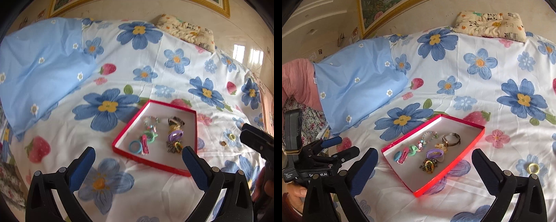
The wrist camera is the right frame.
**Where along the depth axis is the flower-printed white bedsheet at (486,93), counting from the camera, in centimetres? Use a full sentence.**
The range from the camera to the flower-printed white bedsheet at (486,93) is 50.1 cm.

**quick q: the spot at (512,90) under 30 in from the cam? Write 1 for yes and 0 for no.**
1

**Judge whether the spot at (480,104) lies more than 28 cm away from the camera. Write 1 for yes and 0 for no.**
1

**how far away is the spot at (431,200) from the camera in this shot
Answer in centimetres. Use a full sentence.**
The camera sees the spot at (431,200) at a depth of 18.1 cm.

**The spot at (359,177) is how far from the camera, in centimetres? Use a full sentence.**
The z-distance from the camera to the spot at (359,177) is 6.5 cm.

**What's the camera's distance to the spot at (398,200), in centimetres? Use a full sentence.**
From the viewpoint of this photo, the spot at (398,200) is 18.7 cm away.

